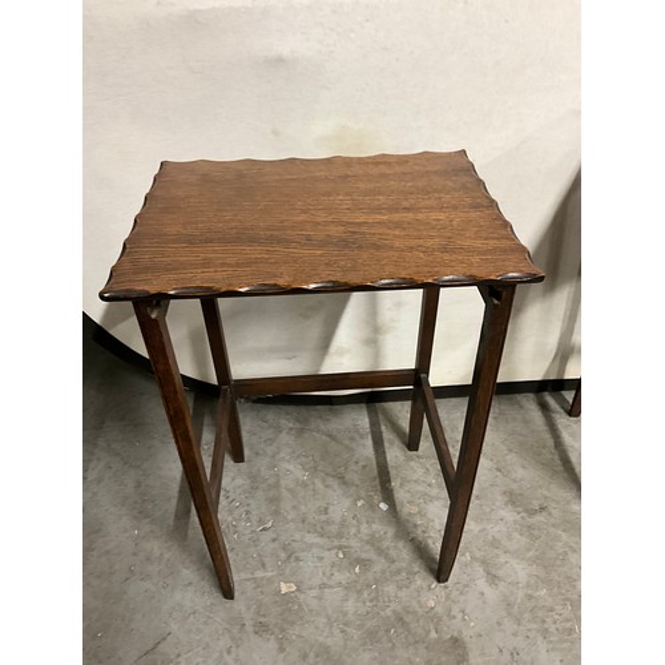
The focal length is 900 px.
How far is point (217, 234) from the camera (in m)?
0.98
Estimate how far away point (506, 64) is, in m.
1.17
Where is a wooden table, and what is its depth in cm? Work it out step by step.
Position in the image: (307, 258)
Opposite edges: (100, 294), (543, 278)
Apparent size = √((543 - 100)² + (294 - 278)²) = 443 px
True size ≈ 48.5 cm
Depth = focal length · true size / apparent size = 900 · 48.5 / 443 = 98.5 cm
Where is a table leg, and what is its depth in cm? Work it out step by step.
Position in the image: (182, 434)
Opposite edges: (145, 303), (230, 596)
Apparent size = √((230 - 145)² + (596 - 303)²) = 305 px
True size ≈ 34.0 cm
Depth = focal length · true size / apparent size = 900 · 34.0 / 305 = 100.3 cm
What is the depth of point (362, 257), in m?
0.93
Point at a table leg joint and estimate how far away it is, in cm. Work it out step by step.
Position in the image: (438, 432)
Opposite edges: (422, 374), (451, 496)
Apparent size = √((451 - 422)² + (496 - 374)²) = 125 px
True size ≈ 17.0 cm
Depth = focal length · true size / apparent size = 900 · 17.0 / 125 = 122.4 cm
